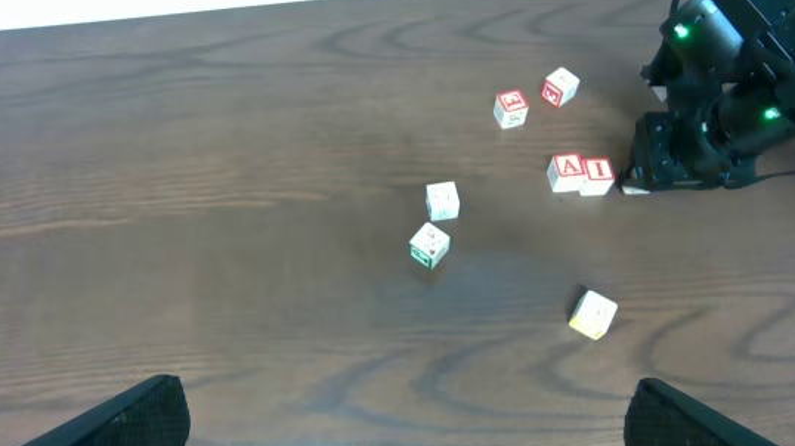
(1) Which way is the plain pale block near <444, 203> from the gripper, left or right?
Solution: Right.
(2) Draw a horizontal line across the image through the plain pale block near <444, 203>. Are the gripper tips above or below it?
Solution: Below.
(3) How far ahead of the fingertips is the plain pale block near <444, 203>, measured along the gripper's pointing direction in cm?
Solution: 39.6 centimeters.
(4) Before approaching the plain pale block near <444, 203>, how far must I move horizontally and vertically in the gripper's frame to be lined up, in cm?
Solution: Right 4.3 centimeters, down 12.2 centimeters.
